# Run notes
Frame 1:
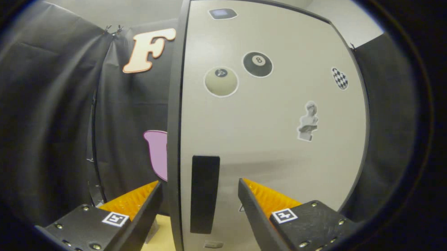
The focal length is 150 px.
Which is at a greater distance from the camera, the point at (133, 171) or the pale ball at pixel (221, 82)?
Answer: The point at (133, 171)
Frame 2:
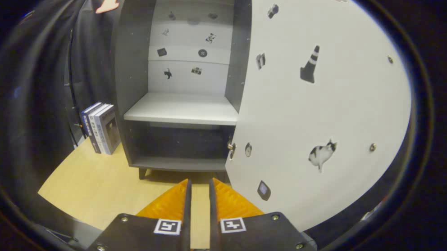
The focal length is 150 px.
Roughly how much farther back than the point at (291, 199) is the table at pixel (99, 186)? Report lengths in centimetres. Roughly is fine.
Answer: 20 cm
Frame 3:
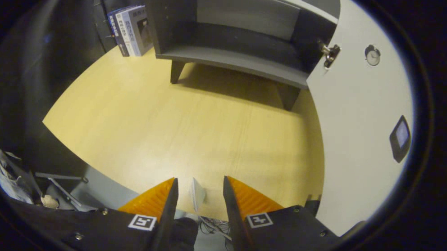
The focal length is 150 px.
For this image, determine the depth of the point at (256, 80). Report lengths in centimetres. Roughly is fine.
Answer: 42 cm
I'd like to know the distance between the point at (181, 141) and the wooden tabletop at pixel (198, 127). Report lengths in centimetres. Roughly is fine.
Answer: 5 cm
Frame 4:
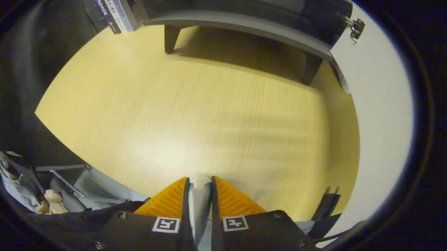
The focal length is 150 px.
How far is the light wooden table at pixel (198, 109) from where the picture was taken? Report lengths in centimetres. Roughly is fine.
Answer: 25 cm
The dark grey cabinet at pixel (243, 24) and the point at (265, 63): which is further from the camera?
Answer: The point at (265, 63)
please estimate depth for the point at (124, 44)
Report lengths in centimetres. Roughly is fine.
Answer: 30 cm
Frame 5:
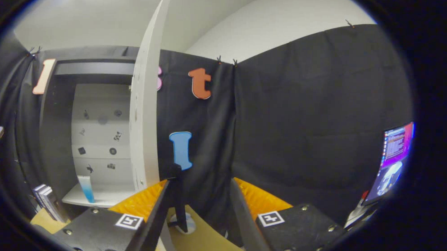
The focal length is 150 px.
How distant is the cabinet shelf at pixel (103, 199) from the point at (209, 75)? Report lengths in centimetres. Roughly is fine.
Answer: 112 cm
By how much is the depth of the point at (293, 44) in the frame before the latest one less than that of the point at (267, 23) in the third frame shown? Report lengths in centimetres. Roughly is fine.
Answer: 21 cm
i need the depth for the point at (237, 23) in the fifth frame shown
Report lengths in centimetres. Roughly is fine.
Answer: 128 cm
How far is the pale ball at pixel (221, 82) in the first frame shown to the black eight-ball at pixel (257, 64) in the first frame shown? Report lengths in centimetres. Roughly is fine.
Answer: 6 cm
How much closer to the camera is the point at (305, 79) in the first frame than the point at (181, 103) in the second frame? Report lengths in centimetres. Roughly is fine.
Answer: 31 cm
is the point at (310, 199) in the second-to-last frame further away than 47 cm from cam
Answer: No
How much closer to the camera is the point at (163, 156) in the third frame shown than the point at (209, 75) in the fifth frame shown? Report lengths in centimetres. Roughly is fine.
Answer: 78 cm
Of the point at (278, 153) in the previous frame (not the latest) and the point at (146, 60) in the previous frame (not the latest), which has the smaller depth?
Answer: The point at (278, 153) in the previous frame (not the latest)
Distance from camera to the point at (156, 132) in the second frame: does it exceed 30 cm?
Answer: Yes
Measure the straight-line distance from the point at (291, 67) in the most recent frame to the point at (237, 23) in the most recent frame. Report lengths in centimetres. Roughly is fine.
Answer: 107 cm
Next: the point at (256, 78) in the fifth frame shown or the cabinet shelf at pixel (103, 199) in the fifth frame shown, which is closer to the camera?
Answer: The cabinet shelf at pixel (103, 199) in the fifth frame shown
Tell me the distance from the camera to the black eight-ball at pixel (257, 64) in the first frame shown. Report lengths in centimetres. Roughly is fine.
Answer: 19 cm
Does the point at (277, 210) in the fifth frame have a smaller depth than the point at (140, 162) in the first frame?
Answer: Yes
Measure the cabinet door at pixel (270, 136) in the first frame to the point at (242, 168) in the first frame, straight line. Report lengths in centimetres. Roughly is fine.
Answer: 6 cm
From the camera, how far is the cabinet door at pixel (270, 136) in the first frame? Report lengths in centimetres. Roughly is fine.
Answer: 19 cm
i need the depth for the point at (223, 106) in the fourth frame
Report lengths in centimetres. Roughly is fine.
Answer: 25 cm
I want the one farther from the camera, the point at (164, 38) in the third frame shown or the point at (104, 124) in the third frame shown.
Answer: The point at (104, 124) in the third frame shown
